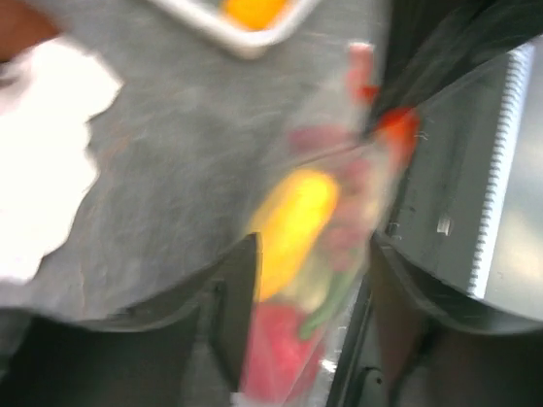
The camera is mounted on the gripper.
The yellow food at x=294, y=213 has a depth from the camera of 27.7 centimetres.
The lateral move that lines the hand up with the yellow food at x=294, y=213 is 1.4 centimetres to the left.
